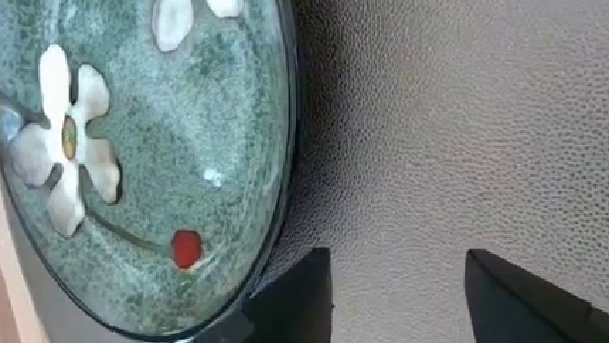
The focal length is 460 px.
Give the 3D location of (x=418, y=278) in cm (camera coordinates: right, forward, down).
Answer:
(3.8, 15.0, 3.6)

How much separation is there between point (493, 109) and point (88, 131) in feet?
0.612

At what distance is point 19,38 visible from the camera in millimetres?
244

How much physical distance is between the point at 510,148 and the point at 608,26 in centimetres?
3.9

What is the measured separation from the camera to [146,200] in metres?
0.211

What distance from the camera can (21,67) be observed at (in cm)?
24.5

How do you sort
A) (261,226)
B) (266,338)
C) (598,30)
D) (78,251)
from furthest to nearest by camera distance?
(78,251) → (261,226) → (598,30) → (266,338)

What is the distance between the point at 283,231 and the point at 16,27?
0.563 ft

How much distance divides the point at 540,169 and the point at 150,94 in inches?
6.26

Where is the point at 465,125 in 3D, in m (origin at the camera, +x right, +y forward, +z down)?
(0.048, 0.135, -0.014)

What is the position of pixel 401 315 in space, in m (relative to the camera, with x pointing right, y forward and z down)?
(0.034, 0.156, 0.050)

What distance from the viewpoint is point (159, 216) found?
0.206m

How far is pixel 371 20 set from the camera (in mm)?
150

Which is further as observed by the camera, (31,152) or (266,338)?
(31,152)

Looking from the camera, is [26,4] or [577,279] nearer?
[577,279]

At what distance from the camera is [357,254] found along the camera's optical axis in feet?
0.538

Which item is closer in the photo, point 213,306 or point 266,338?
point 266,338

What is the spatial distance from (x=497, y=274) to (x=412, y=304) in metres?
0.071

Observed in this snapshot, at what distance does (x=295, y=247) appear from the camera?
0.181 metres

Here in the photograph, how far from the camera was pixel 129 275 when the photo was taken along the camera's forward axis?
21.4 cm

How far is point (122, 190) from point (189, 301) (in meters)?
0.063

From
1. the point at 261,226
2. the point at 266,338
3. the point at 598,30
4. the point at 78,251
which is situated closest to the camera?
the point at 266,338

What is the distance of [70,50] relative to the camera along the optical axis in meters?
0.234
